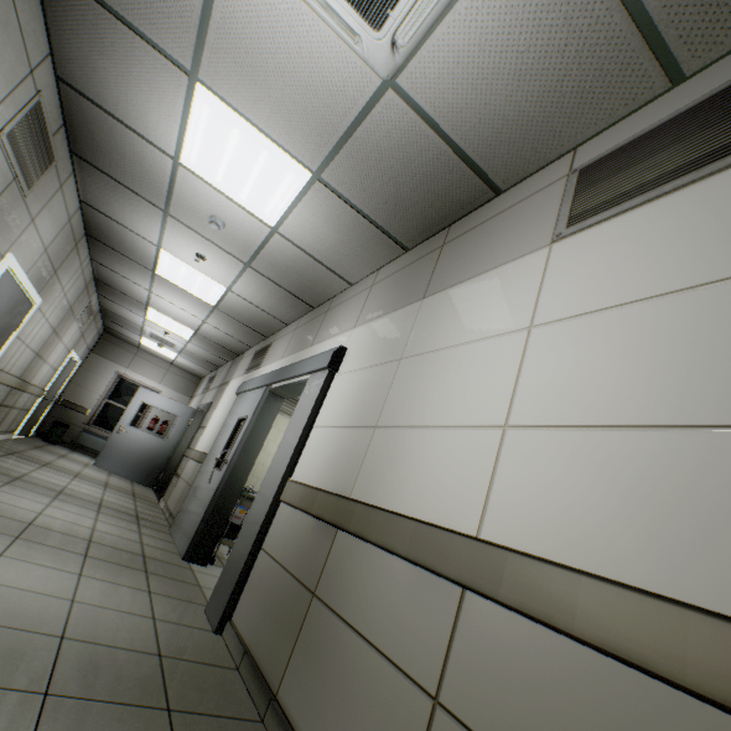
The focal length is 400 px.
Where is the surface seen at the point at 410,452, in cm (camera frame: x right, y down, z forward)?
(24, 47, 209)

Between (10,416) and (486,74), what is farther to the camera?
(10,416)

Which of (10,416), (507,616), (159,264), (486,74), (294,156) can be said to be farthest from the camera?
(10,416)

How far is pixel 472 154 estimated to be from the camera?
8.19 ft

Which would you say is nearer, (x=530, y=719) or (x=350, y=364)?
(x=530, y=719)

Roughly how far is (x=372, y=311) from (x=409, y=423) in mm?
1548

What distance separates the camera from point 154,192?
163 inches

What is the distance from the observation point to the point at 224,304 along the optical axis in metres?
6.21

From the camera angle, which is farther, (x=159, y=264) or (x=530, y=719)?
(x=159, y=264)

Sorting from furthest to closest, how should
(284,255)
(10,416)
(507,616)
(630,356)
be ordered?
(10,416), (284,255), (630,356), (507,616)

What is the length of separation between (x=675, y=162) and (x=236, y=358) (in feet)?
27.3

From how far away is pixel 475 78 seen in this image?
211 centimetres

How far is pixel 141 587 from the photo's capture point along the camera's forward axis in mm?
3026

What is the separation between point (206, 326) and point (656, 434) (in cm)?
755

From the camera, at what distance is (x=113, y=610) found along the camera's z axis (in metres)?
2.47

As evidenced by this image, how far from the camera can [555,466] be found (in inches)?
55.0

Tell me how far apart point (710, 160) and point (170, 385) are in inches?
518

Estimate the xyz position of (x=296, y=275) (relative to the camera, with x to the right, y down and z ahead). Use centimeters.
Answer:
(-80, -104, 461)

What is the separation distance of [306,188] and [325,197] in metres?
0.17

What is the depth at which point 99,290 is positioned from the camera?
7.99 m

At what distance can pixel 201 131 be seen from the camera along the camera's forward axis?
3.14 m

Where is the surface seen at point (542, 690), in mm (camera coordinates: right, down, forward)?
(491, 906, 1091)

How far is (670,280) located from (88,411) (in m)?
13.2
